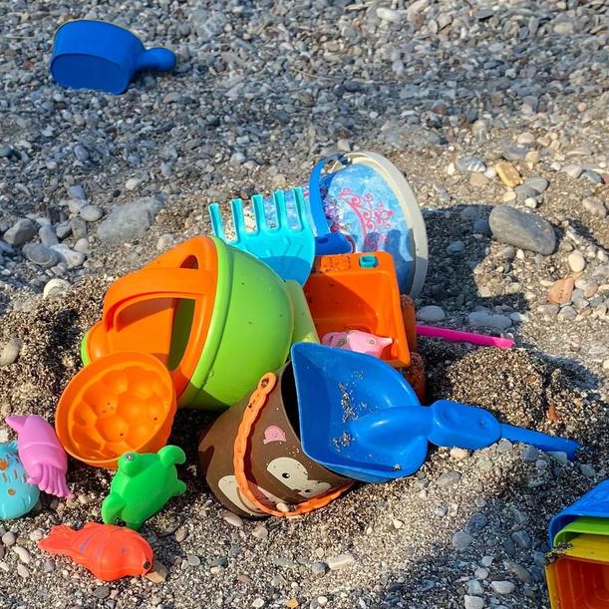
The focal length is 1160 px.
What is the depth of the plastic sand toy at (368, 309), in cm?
280.3
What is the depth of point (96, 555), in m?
2.324
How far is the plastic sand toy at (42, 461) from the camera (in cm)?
241.8
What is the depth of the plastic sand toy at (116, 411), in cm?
247.3
